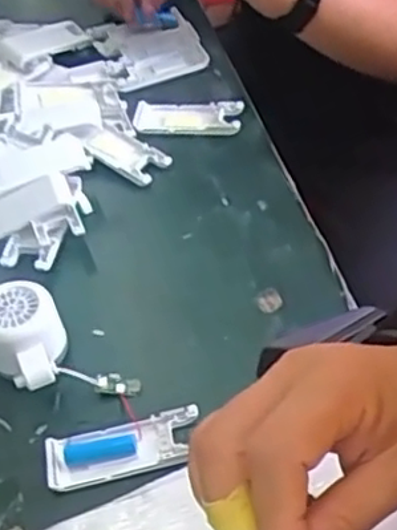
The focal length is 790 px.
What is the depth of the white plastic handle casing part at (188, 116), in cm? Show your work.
Endpoints: (133, 119), (240, 119)
Actual span ~ 10.6 cm
Apparent span = 240 - 133 = 107 px
Depth = focal length * actual span / apparent span = 790 * 10.6 / 107 = 78.3 cm
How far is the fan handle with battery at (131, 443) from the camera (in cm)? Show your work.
Endpoints: (45, 455), (198, 418)
Actual span ~ 11.0 cm
Apparent span = sqrt((198 - 45)**2 + (455 - 418)**2) = 157 px
Depth = focal length * actual span / apparent span = 790 * 11.0 / 157 = 55.4 cm
